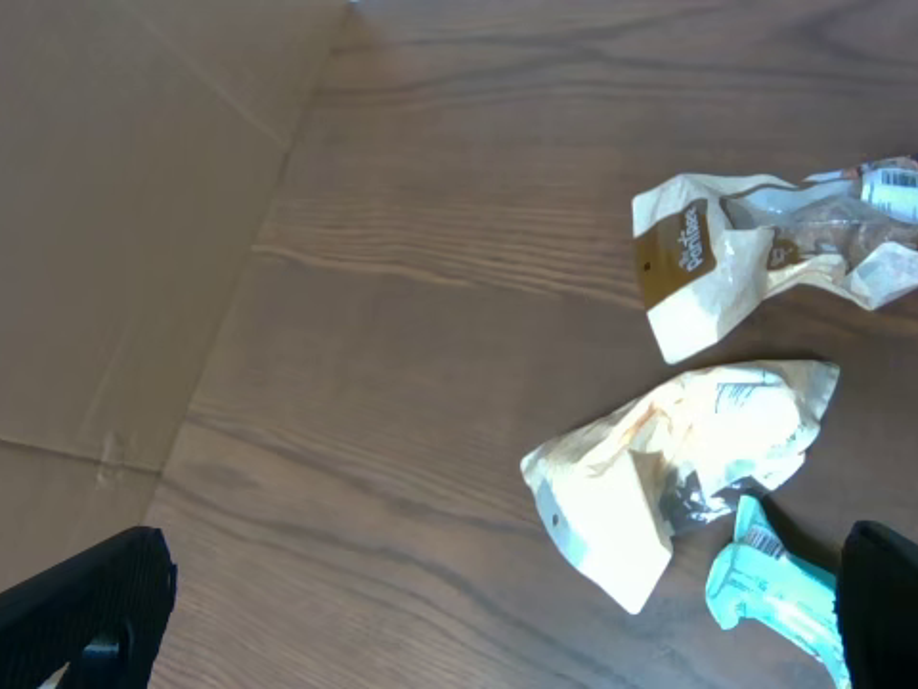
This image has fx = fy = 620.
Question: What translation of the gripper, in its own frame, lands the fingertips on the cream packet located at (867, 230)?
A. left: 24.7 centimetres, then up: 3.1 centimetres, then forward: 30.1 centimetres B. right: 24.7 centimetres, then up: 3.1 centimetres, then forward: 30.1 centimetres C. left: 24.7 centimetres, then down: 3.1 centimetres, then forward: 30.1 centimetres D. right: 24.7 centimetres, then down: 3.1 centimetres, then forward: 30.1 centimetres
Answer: D

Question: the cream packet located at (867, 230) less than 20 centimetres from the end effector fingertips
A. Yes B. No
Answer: B

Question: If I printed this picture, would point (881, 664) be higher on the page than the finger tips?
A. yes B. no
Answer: B

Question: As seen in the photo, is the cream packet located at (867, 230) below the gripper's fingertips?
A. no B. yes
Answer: A

